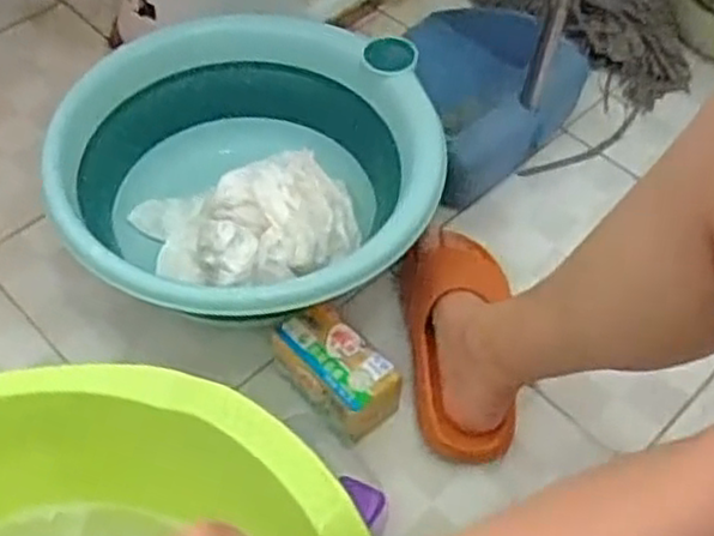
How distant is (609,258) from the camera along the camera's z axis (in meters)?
0.549

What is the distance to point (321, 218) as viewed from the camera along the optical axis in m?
0.800

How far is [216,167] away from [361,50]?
0.650 feet

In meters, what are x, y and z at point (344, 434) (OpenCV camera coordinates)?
(-0.011, 0.148, 0.753)

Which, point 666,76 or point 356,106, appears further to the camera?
point 666,76

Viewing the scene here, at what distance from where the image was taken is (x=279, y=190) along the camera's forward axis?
77.7 centimetres

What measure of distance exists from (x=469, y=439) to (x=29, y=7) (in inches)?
30.90

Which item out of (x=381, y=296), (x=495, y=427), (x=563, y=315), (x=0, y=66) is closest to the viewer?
(x=563, y=315)

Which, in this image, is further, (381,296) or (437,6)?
(437,6)

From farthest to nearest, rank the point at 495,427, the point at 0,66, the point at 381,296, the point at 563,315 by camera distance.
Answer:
the point at 0,66 → the point at 381,296 → the point at 495,427 → the point at 563,315

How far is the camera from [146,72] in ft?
2.810

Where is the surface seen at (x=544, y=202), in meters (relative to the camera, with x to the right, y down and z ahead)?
(0.202, -0.071, 0.922)

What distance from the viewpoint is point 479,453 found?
0.740m

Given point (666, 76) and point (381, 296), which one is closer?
point (381, 296)

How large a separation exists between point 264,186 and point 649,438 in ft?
1.365

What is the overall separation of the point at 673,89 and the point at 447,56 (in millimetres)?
276

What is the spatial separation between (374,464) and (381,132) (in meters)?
0.336

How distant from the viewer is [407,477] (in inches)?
29.51

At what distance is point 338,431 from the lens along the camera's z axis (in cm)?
75.5

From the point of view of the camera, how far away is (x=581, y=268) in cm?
58.7

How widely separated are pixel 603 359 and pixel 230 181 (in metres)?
0.393

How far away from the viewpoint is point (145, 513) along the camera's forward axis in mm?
656

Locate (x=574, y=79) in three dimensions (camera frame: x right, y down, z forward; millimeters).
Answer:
(262, -226, 1029)
